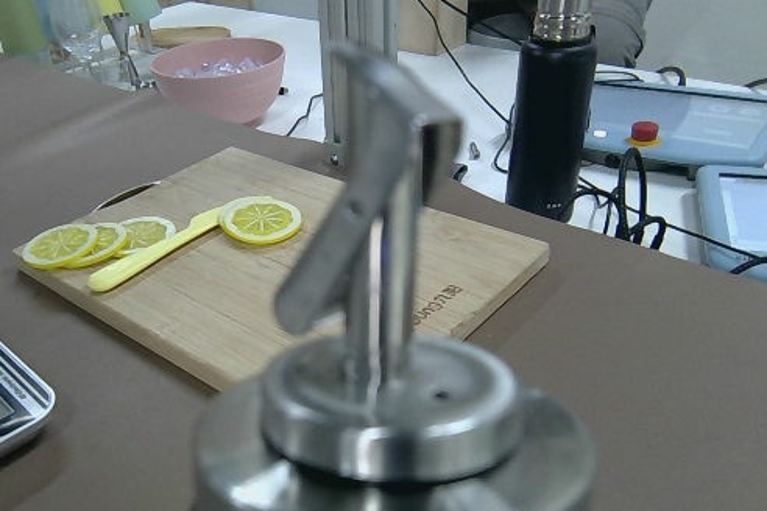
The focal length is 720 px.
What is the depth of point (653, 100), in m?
0.931
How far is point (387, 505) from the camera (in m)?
0.184
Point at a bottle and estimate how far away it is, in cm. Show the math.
Location: (557, 64)
Opposite edges: (517, 96), (588, 107)
Size in the image = √((588 - 517)² + (107 - 96)²) = 72 px
Real size ≈ 6.6 cm
Depth = focal length · real size / size in the image = 720 · 6.6 / 72 = 66.0 cm
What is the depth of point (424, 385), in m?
0.197
